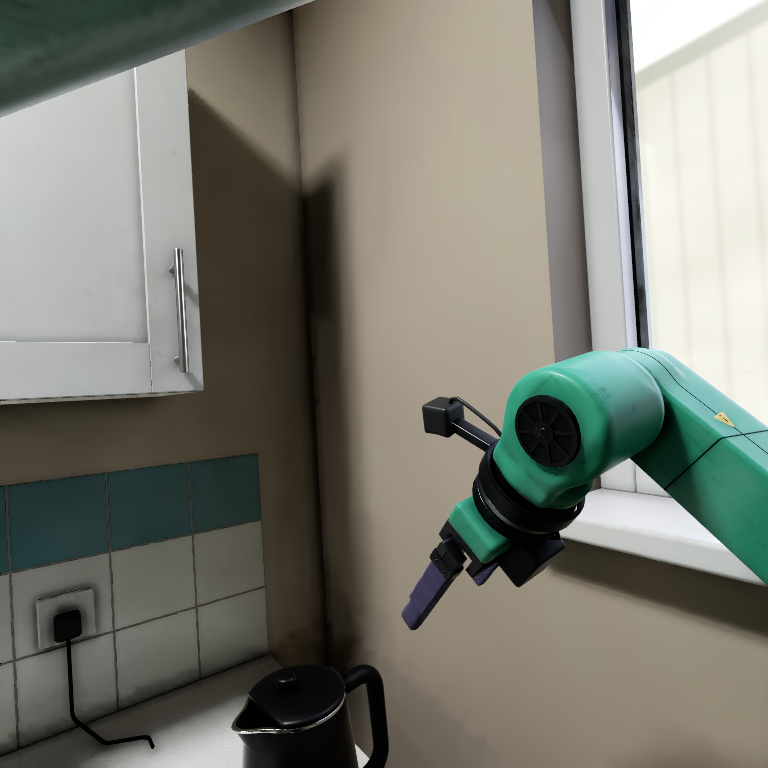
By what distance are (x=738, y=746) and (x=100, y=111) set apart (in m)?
1.049

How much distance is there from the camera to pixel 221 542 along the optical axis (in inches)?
40.95

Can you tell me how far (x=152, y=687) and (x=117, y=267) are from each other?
81.1cm

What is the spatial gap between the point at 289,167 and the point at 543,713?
1.188 meters

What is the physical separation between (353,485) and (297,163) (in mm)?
784

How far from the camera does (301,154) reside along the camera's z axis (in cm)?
119.1

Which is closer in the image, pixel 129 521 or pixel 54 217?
pixel 54 217

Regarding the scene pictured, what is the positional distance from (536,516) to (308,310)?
970mm

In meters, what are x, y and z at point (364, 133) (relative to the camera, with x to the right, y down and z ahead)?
(-0.039, -0.499, 0.968)

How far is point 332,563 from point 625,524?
0.787m

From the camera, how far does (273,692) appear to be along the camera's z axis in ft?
1.910

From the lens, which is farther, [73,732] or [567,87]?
[73,732]

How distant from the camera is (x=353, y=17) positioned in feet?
3.225

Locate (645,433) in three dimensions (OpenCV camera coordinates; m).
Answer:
(0.142, 0.027, 0.265)

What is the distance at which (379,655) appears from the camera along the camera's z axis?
3.279 ft

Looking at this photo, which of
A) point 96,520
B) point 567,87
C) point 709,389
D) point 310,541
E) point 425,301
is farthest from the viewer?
point 310,541

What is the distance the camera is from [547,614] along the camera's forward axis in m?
0.660

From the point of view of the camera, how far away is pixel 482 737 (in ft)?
2.524

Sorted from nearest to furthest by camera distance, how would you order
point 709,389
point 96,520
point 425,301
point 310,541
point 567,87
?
1. point 709,389
2. point 567,87
3. point 425,301
4. point 96,520
5. point 310,541

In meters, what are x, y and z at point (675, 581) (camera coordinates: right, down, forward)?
(0.314, 0.213, 0.524)

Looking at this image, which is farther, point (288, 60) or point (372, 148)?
point (288, 60)

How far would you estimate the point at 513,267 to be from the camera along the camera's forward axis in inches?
26.89

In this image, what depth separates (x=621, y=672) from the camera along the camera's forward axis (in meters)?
0.578
